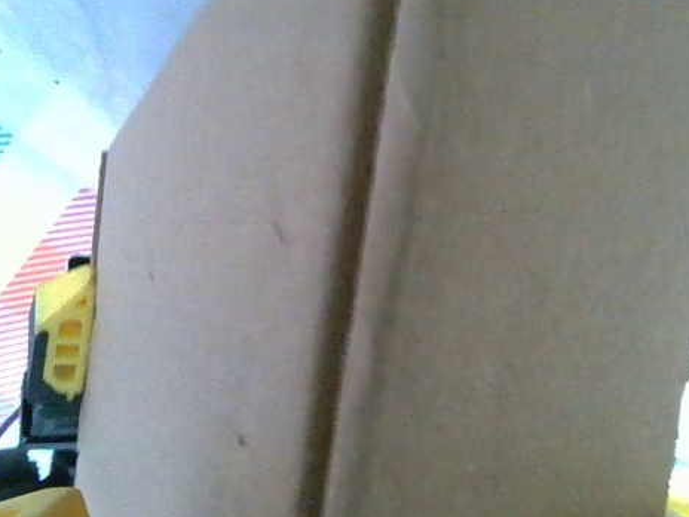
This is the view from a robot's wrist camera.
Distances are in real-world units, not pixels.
Input: Measure how far the point at column 599, row 471 and the point at column 664, row 152 are from each other. Reply in plain English.
Output: That's roughly 39 mm.
Input: From the camera's viewpoint, is the point at column 119, row 3 closer in than the point at column 293, row 127? Yes or no?
Output: No
Input: What depth would a depth sensor at the camera report for the point at column 548, row 326? Reply in plain English.
Output: It's 64 mm away.
Input: How far is it from the point at column 119, row 3 over to the point at column 355, row 364? Reply in plain English.
Output: Around 220 mm.
Input: What is the distance between the camera and the point at column 599, row 471? Reply in plain English.
Output: About 69 mm from the camera.
Input: Give me the range from the camera to the point at column 355, row 364. Reply in plain English.
Output: That's 57 mm.
Input: What's the range from the camera to the point at column 624, row 89? Reply in plain English.
Output: It's about 65 mm away.
Input: In this picture, how far from the camera is the point at column 664, row 152? Reply in plain English.
Output: Approximately 68 mm.
